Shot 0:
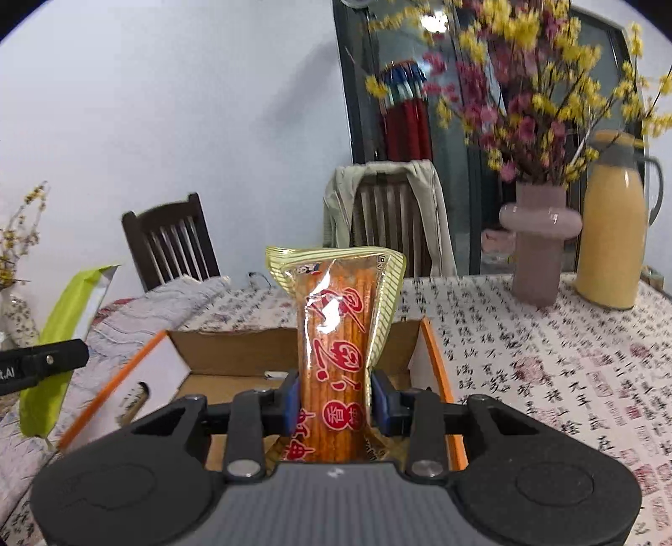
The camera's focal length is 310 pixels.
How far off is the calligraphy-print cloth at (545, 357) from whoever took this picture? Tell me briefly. I'd say 0.328 m.
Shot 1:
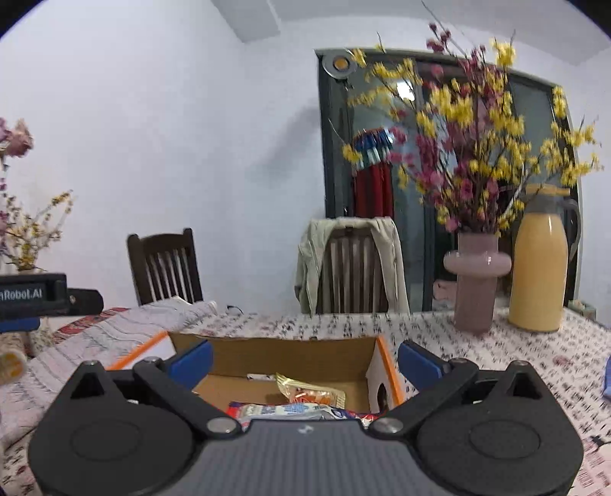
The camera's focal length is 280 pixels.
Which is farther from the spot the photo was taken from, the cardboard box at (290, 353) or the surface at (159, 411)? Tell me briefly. The farther one is the cardboard box at (290, 353).
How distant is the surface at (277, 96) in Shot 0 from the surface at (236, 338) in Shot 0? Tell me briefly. Roughly 1.730 m.
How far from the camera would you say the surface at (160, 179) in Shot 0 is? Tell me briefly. I'd estimate 0.923 m.
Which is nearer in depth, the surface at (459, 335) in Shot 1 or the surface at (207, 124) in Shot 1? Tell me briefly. The surface at (459, 335) in Shot 1.
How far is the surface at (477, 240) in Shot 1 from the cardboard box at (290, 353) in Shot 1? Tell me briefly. They're about 0.407 m apart.
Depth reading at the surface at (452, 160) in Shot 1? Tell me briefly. The surface at (452, 160) in Shot 1 sits about 0.468 m away.
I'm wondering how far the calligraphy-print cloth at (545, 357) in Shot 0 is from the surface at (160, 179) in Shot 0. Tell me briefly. That's roughly 1.189 m.
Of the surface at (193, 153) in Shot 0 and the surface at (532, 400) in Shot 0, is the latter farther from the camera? No
